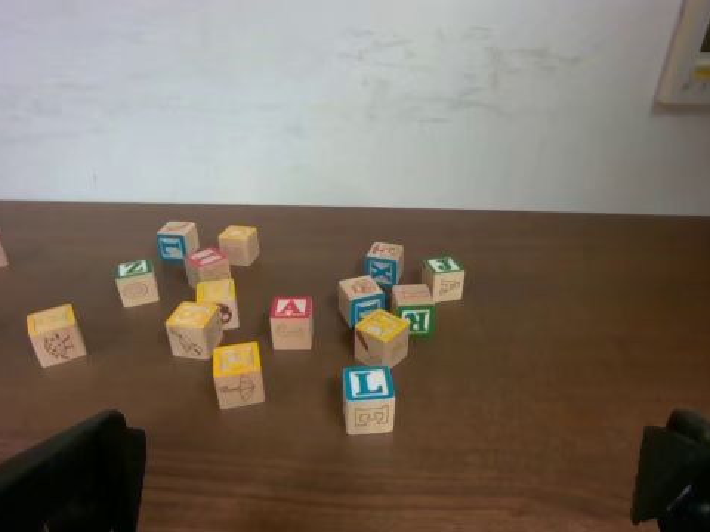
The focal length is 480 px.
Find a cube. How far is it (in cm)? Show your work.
Pixel: (367, 382)
Edge pixels: (369, 367), (369, 433)
Size in the image = 433 - 367 = 66 px
Real size ≈ 4.2 cm
Depth = focal length * real size / size in the image = 480 * 4.2 / 66 = 30.5 cm
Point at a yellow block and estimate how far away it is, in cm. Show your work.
Pixel: (237, 359)
Edge pixels: (213, 363), (260, 356)
Size in the image = sqrt((260 - 213)^2 + (363 - 356)^2) = 48 px
Real size ≈ 3.1 cm
Depth = focal length * real size / size in the image = 480 * 3.1 / 48 = 31.0 cm
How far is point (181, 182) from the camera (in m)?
0.627
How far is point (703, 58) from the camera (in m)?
0.541
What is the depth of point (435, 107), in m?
0.576
